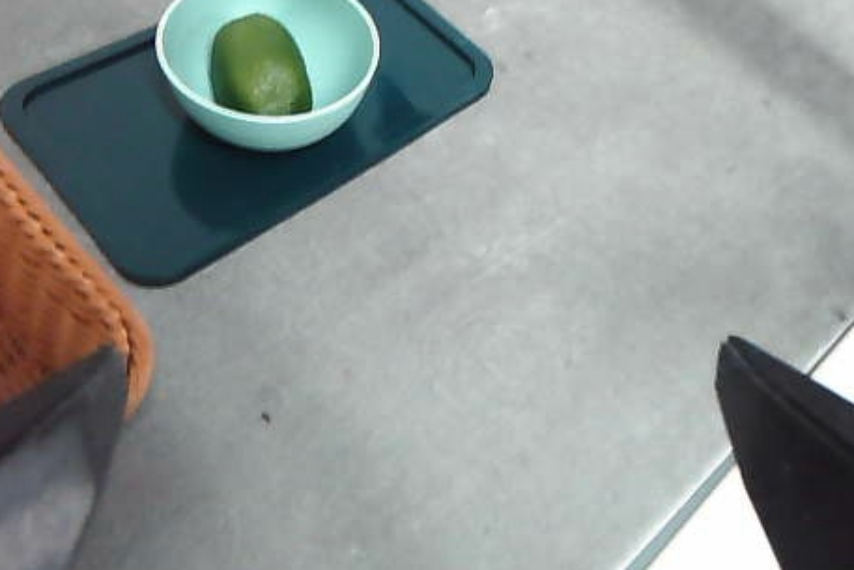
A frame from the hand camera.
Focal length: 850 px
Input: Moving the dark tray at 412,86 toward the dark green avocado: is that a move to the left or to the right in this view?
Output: Left
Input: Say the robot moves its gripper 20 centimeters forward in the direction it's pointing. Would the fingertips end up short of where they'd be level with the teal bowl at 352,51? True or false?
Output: True
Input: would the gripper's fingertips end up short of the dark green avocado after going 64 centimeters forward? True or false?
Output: False
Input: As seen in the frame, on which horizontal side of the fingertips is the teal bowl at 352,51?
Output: Left
